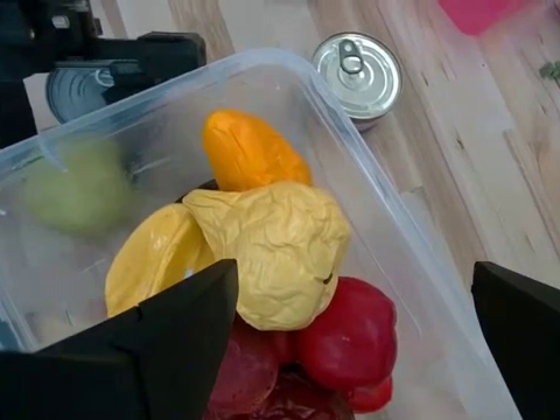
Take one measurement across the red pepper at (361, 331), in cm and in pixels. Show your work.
Actual size ≈ 5.9 cm
Endpoints: (316, 379), (391, 301)
Size in the image = √((391 - 316)² + (379 - 301)²) = 108 px
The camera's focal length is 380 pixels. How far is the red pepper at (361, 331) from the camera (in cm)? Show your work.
Distance = focal length × actual size / size in the image = 380 × 5.9 / 108 = 20.8 cm
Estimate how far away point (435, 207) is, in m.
0.36
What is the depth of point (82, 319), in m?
0.28
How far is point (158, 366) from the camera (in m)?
0.07
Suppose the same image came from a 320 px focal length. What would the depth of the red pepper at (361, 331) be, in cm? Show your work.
Distance = focal length × actual size / size in the image = 320 × 5.9 / 108 = 17.5 cm
